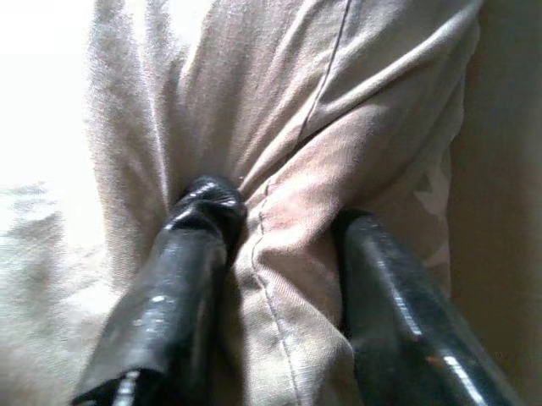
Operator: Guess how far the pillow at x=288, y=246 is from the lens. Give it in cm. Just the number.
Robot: 8.2
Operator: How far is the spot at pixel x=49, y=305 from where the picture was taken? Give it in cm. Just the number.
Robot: 8.9
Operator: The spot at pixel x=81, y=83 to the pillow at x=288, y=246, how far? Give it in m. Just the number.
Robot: 0.068
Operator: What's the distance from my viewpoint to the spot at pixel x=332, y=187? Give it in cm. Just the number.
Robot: 8.9
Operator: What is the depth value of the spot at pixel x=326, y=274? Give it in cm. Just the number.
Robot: 8.3
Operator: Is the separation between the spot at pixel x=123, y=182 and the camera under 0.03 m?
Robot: no
